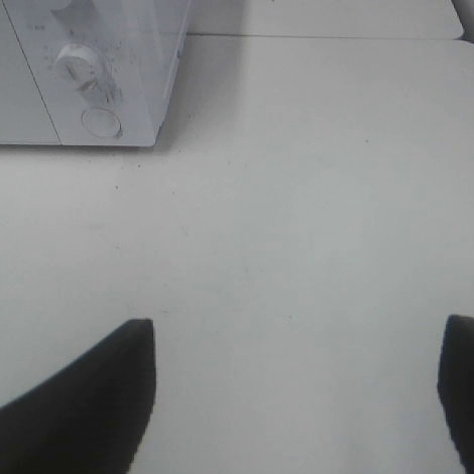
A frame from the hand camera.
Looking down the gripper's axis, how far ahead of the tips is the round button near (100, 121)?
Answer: 389 millimeters.
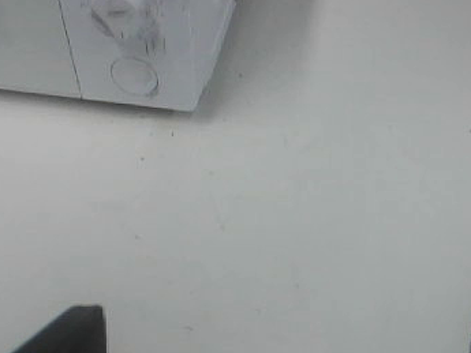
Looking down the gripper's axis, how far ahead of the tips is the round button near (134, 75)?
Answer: 414 millimeters.
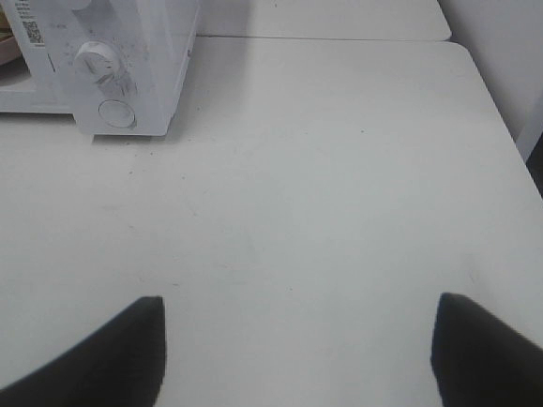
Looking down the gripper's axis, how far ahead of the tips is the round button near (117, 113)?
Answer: 395 millimeters.
